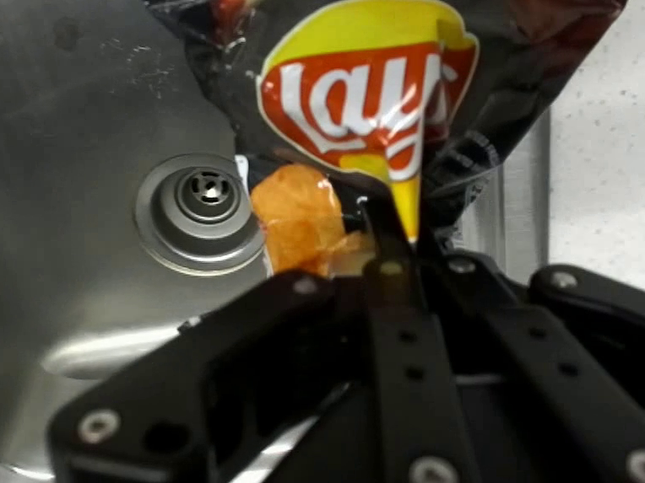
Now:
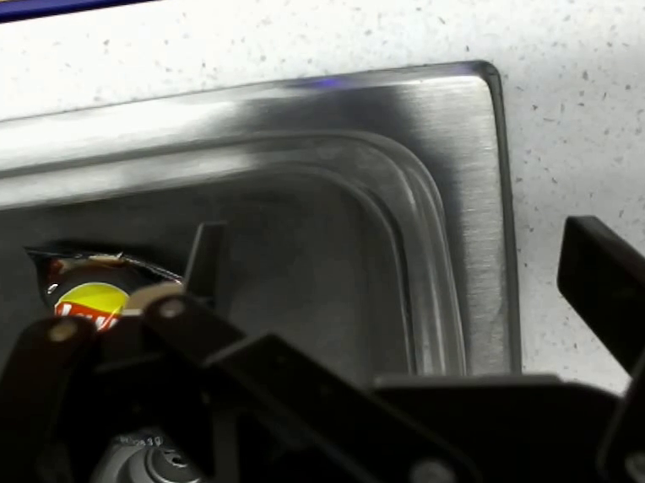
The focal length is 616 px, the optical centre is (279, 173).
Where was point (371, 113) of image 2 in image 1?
out of view
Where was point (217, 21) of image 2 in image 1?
out of view
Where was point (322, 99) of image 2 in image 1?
out of view
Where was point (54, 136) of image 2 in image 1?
out of view
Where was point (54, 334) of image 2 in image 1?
on the gripper
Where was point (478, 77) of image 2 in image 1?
out of view
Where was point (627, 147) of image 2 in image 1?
out of view
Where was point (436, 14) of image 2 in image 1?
out of view
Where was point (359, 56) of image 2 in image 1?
out of view
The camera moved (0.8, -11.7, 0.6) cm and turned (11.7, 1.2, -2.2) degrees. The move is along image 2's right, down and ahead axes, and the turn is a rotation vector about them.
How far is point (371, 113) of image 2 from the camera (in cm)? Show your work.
Same point in image 1: out of view, so can't triangulate
Depth ≈ 26.5 cm
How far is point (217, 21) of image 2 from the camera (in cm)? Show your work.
Same point in image 1: out of view, so can't triangulate
Depth ≈ 25.7 cm
